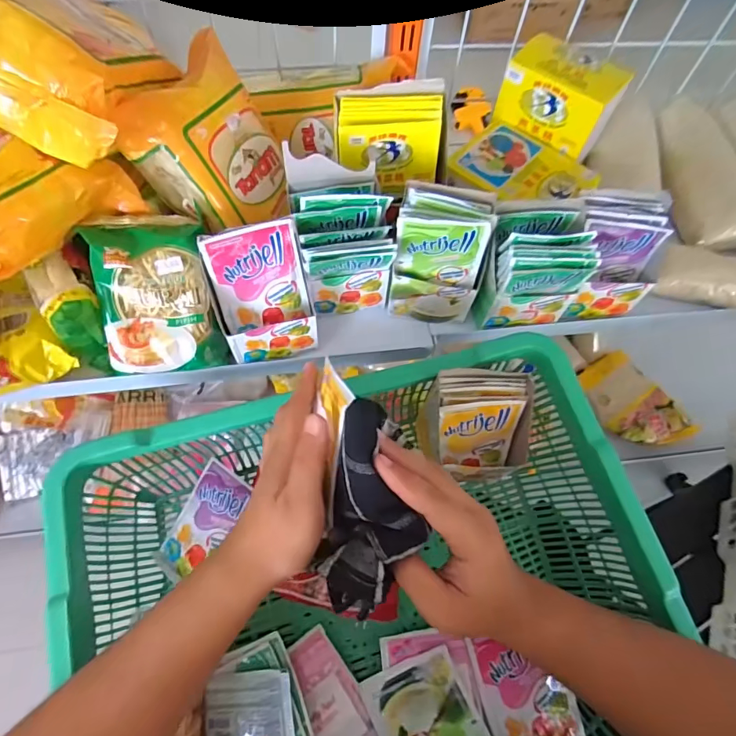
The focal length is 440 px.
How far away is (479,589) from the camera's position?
0.869ft

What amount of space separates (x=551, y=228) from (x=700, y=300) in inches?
8.26

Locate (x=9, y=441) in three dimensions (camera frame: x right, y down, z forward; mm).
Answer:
(-612, 125, 756)

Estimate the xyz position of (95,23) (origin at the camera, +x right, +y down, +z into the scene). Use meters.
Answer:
(-0.219, -0.276, 0.355)

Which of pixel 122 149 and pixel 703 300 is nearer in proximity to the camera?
pixel 122 149

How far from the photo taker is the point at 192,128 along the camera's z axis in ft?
1.181

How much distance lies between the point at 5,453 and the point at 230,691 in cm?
65.4

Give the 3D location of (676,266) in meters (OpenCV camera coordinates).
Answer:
(0.387, -0.127, 0.555)

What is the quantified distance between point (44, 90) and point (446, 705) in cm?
54.1

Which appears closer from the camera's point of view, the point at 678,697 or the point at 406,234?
the point at 678,697

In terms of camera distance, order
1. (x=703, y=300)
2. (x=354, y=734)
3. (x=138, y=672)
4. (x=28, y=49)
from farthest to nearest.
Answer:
(x=703, y=300), (x=354, y=734), (x=28, y=49), (x=138, y=672)

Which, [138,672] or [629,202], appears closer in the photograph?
[138,672]

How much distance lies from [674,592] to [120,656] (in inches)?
15.23

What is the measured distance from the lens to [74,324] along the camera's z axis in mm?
360

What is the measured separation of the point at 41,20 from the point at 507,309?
41.5cm

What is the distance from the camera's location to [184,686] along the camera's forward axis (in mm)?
255

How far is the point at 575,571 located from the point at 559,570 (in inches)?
0.68

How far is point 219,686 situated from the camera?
0.356 metres

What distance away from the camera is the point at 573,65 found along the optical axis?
463 mm

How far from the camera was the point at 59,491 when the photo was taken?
1.105ft

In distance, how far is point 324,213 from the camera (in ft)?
1.266

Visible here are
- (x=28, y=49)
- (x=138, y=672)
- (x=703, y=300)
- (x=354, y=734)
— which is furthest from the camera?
(x=703, y=300)

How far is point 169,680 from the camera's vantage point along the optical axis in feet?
0.822
